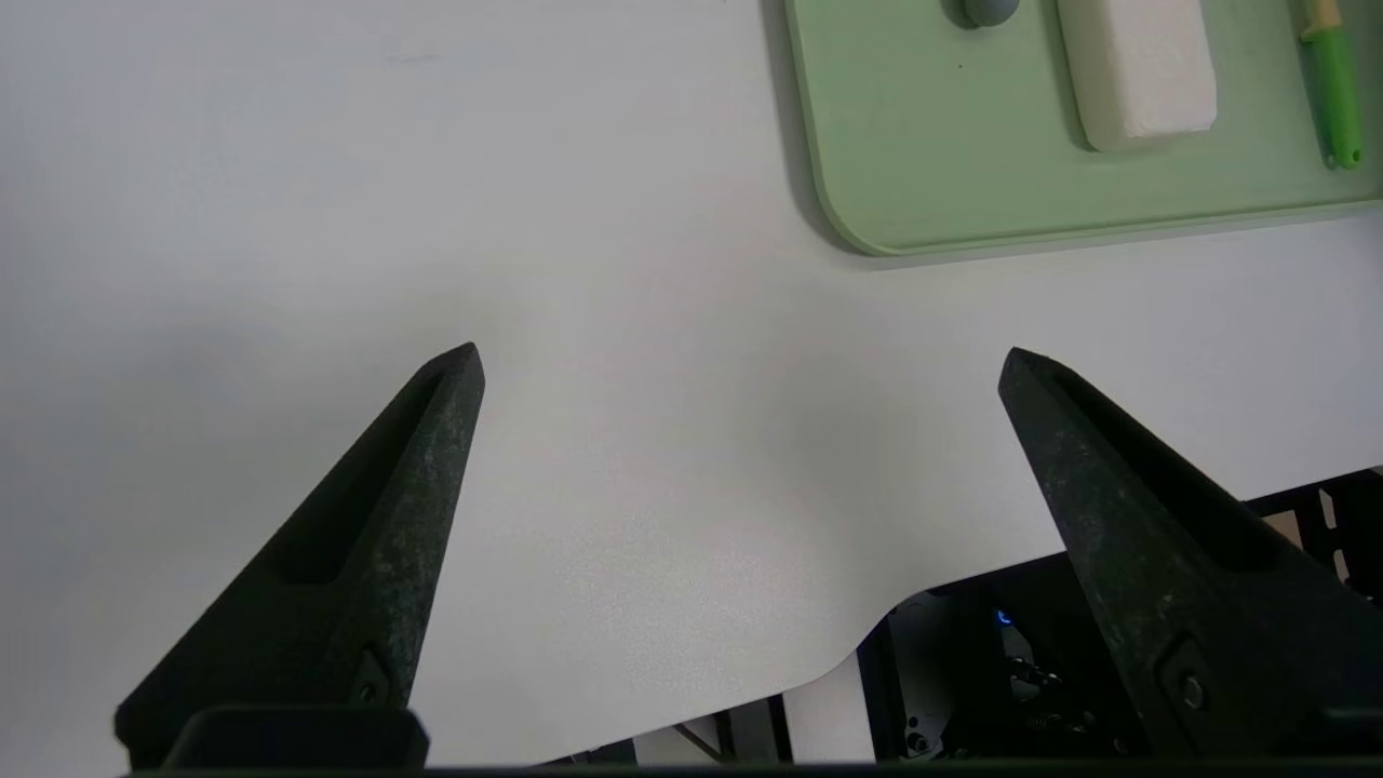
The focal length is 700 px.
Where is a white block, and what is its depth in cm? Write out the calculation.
Position in the image: (1136, 65)
Opposite edges: (1071, 79), (1209, 51)
Size in the image = √((1209 - 1071)² + (79 - 51)²) = 141 px
Real size ≈ 6.4 cm
Depth = focal length · real size / size in the image = 700 · 6.4 / 141 = 31.8 cm
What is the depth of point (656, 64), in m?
0.279
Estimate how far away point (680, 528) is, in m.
0.269
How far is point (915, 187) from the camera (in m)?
0.305
